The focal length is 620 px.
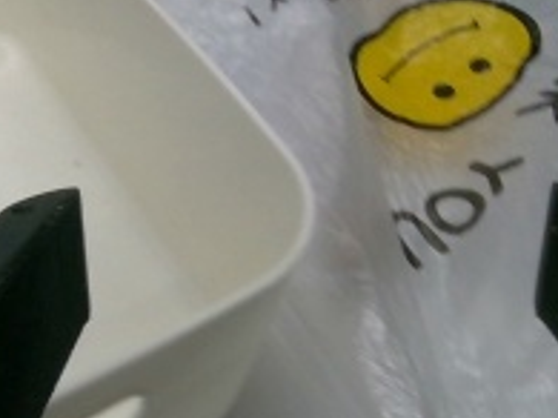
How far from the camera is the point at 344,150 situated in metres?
0.33

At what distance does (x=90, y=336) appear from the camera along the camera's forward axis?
0.748 feet

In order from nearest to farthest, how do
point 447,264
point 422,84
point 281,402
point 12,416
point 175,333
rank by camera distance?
point 12,416 → point 175,333 → point 281,402 → point 447,264 → point 422,84

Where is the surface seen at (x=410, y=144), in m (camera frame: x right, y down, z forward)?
(0.069, -0.034, 0.333)

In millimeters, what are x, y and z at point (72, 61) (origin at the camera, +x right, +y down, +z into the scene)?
(-97, -69, 285)

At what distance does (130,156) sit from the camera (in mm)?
263

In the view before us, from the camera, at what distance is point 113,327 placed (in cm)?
23.2

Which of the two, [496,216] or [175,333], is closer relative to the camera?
[175,333]

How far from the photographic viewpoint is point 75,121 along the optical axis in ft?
0.98

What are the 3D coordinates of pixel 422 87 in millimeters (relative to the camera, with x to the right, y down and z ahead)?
(80, -68, 350)

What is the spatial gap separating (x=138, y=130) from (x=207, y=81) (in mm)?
61

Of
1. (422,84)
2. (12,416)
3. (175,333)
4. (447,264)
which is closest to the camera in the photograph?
(12,416)

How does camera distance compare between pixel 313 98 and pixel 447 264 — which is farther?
pixel 313 98

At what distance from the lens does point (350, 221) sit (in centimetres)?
29.2

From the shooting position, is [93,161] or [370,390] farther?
[93,161]

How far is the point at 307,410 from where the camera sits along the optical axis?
225mm

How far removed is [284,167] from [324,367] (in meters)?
0.10

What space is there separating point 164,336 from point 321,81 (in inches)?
10.08

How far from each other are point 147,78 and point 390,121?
153mm

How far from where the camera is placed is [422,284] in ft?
0.90

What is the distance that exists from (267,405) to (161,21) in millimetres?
142

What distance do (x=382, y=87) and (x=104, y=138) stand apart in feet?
0.52

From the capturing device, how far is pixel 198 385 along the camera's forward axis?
0.17 m
